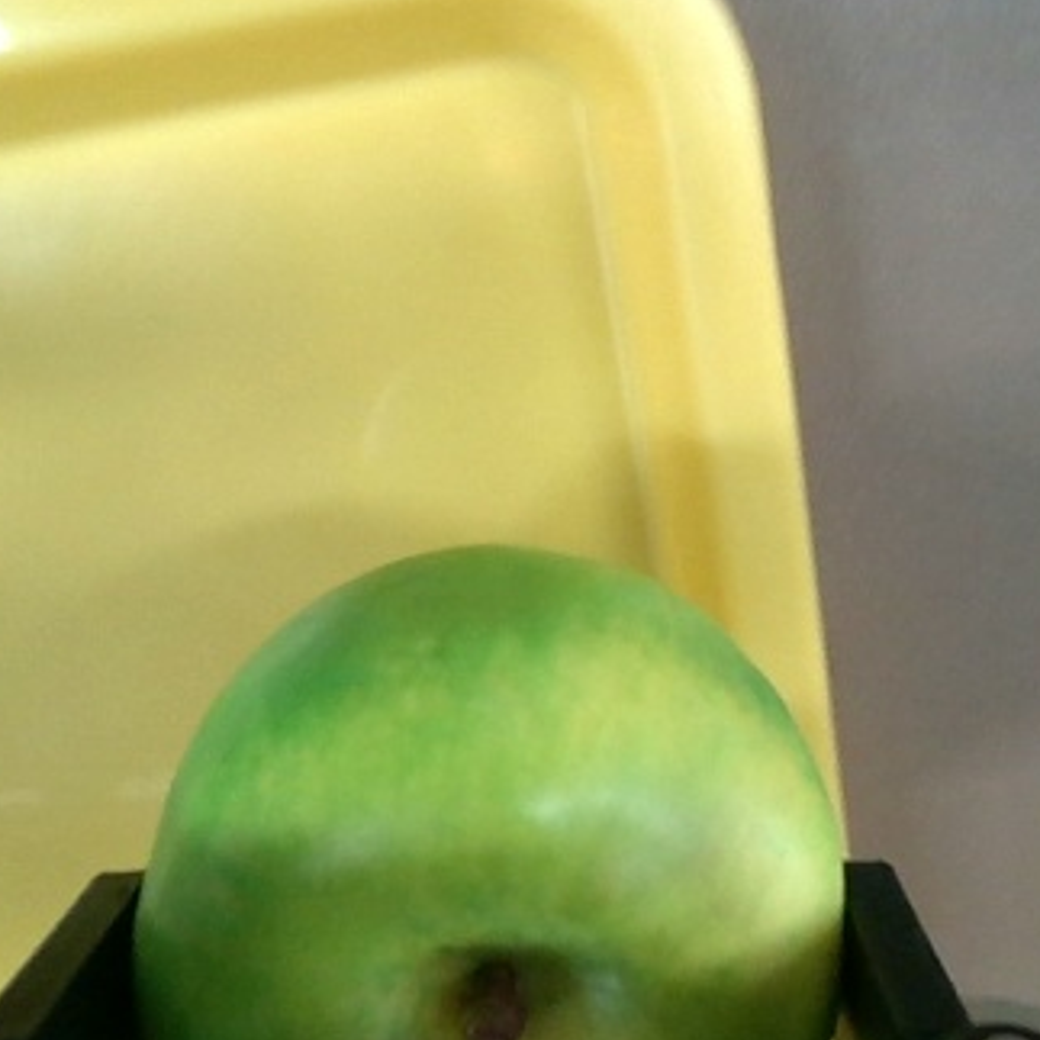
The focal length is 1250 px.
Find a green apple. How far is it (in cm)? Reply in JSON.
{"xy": [487, 938], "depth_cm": 12.0}
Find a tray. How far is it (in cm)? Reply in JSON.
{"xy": [24, 313], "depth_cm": 19.9}
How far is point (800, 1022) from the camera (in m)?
0.130
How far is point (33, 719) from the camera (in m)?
0.223
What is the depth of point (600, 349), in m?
0.197
